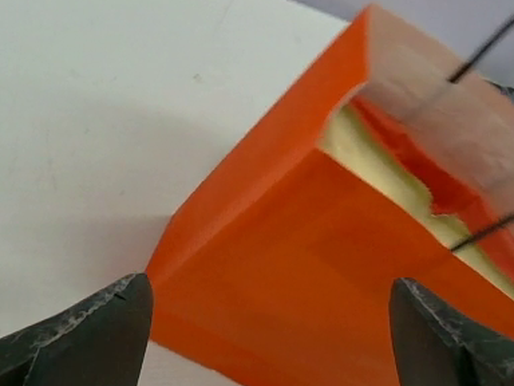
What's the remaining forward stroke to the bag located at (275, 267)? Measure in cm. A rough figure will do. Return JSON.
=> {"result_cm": 8}
